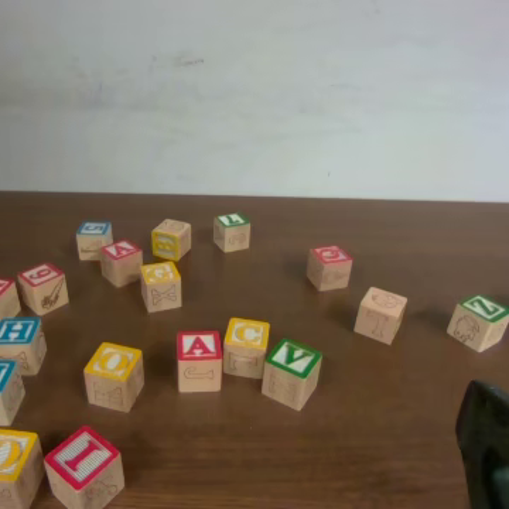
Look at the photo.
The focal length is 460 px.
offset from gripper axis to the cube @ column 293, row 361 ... Right by 6.0 cm, down by 12.6 cm.
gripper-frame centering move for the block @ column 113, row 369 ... Left by 5.8 cm, down by 12.6 cm.
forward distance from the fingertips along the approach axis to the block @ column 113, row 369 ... 16.5 cm.
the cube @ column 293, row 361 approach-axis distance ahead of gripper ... 17.5 cm.
